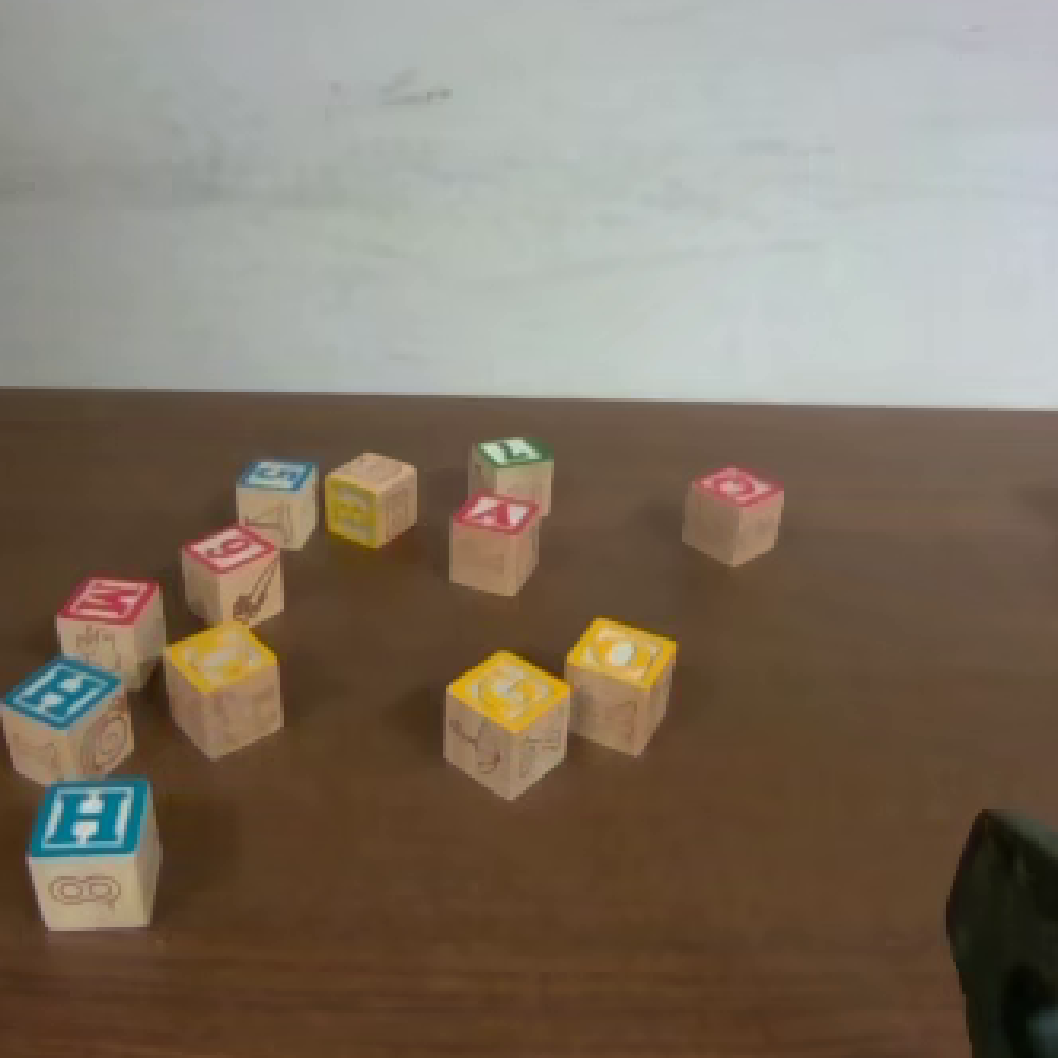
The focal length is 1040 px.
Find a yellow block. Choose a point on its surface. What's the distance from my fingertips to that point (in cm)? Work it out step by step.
Where the fingertips would meet: pixel (369, 893), depth ~ 9.5 cm
Yellow block: pixel (508, 686), depth ~ 33.8 cm
Ahead = object depth - fingertip depth = 33.8 - 9.5 = 24.3 cm
Right of the fingertips ~ 4.3 cm
Down from the fingertips ~ 1.8 cm
Total distance = sqrt(ahead**2 + right**2 + down**2) = sqrt(24.3**2 + 4.3**2 + 1.8**2) = 24.7 cm
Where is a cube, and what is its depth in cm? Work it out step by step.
Location: (97, 846)
Edges: (95, 782), (95, 928)
Size in pixels = 928 - 782 = 146 px
Physical size ~ 4.1 cm
Depth = focal length * physical size / size in pixels = 1040 * 4.1 / 146 = 29.2 cm
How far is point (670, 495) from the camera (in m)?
0.52
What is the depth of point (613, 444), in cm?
56.8
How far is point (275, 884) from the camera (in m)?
0.31
